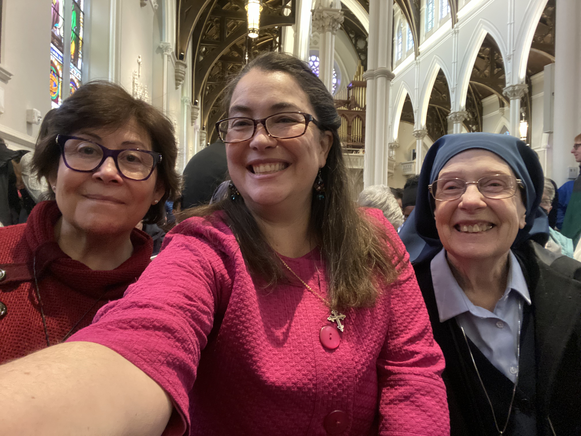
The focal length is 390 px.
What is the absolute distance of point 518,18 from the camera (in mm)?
12508

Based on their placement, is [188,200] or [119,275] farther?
[188,200]

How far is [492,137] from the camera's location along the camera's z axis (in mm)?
1363

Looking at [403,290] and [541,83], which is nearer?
[403,290]

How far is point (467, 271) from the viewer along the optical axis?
4.66 ft

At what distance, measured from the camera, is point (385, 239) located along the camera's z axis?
1.24m

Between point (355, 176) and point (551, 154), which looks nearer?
point (355, 176)

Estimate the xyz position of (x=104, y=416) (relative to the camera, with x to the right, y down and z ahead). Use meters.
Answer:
(-0.25, 0.27, 0.53)

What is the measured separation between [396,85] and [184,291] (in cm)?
2221

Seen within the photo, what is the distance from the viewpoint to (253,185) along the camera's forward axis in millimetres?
1090

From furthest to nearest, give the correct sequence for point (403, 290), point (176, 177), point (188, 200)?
point (188, 200), point (176, 177), point (403, 290)

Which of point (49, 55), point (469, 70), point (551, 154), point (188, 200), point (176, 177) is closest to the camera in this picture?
point (176, 177)

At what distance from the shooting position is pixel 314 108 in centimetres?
117

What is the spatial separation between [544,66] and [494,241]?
1375cm

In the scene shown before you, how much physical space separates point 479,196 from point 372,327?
62cm

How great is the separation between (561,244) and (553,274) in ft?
4.08

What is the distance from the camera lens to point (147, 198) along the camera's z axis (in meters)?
1.31

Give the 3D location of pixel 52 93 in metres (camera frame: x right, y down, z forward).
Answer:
(-3.02, -1.59, 5.02)

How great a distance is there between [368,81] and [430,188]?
7.03 metres

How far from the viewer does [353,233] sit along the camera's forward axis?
1.18m

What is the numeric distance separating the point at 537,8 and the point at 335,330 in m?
14.7

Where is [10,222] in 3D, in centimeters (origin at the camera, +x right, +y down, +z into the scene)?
(-175, 3, 247)

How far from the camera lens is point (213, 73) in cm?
1841
